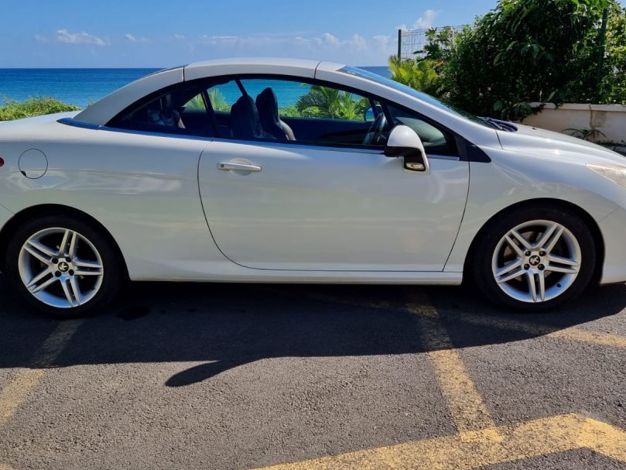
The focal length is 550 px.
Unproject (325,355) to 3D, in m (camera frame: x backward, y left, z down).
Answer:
(-3.09, -0.07, 0.66)

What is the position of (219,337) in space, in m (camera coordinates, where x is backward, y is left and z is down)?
(-3.29, 0.55, 0.60)

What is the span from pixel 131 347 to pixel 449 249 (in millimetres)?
1943

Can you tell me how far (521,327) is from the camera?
10.9 ft

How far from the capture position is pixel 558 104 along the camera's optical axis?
9.58 metres

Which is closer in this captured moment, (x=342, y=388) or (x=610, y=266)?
(x=342, y=388)

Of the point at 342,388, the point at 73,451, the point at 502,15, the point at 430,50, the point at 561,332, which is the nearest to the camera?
the point at 73,451

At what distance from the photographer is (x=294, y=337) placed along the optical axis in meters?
3.28

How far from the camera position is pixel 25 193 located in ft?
10.8

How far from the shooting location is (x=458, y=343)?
125 inches

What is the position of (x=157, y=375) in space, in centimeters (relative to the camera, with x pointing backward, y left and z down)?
(-292, 81, 73)

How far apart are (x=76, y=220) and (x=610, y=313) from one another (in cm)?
336

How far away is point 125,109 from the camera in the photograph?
3391 millimetres

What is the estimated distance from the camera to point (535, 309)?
3.47 m

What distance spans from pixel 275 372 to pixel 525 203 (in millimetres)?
1767

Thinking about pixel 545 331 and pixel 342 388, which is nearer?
pixel 342 388

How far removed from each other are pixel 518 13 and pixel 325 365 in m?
8.68

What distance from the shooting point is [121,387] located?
2.82 meters

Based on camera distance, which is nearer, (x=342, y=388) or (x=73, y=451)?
(x=73, y=451)

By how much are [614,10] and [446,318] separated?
8.50 metres

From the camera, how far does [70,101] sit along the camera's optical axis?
167ft

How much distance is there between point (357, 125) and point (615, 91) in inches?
307

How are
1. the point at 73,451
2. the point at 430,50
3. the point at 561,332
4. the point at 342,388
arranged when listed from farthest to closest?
1. the point at 430,50
2. the point at 561,332
3. the point at 342,388
4. the point at 73,451
